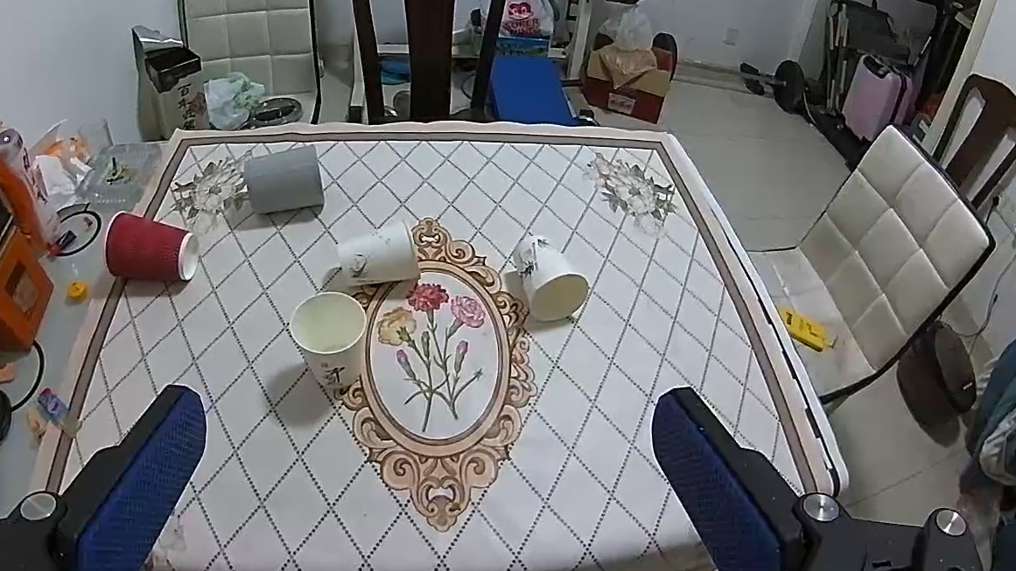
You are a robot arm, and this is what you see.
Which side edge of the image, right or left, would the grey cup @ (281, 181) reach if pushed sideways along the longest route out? right
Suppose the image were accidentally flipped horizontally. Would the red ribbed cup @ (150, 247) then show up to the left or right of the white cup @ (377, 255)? right
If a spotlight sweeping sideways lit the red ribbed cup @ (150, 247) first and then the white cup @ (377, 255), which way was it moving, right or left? right
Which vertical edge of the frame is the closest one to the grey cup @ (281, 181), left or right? left
